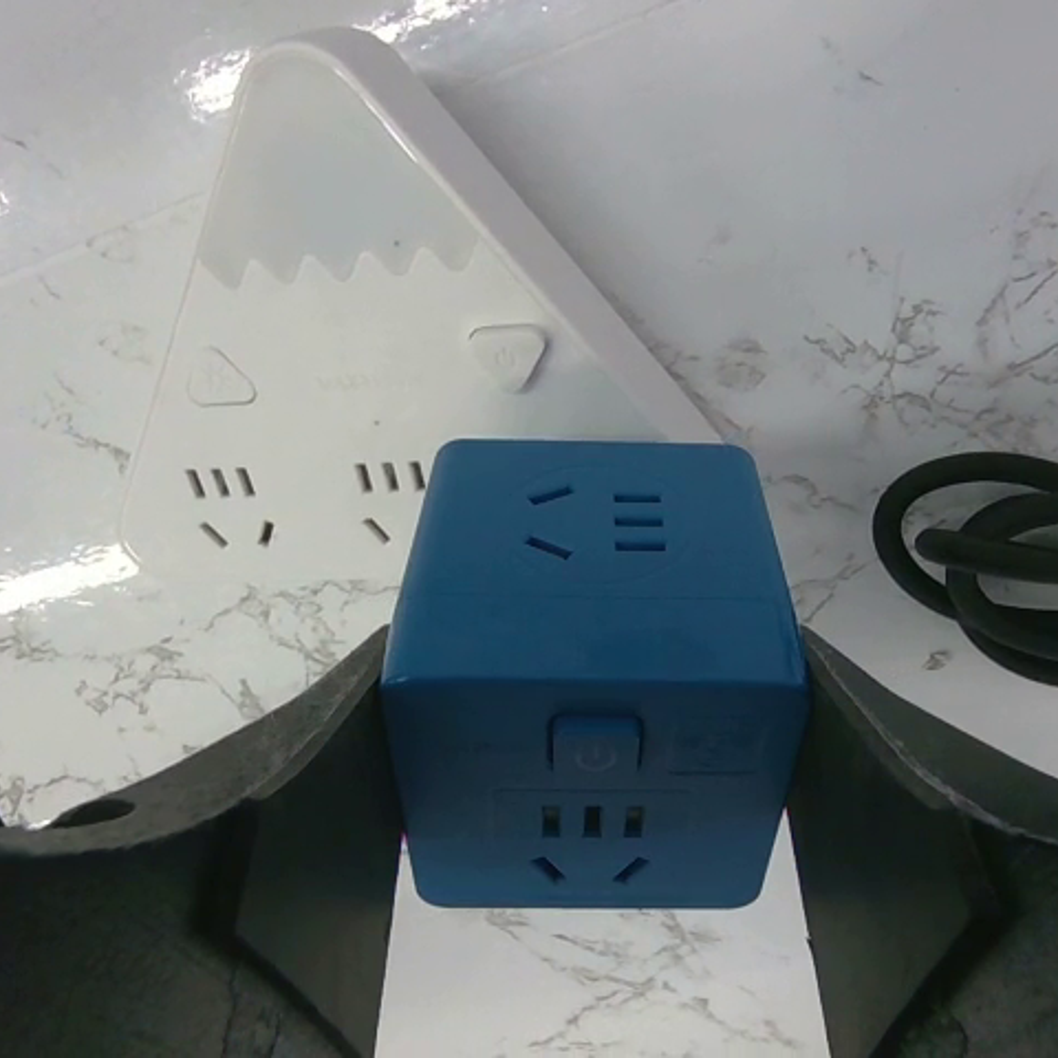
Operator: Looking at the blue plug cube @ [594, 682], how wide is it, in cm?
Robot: 5.7 cm
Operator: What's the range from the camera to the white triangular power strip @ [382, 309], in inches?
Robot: 6.8 in
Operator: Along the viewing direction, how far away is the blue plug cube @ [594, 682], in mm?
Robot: 116 mm
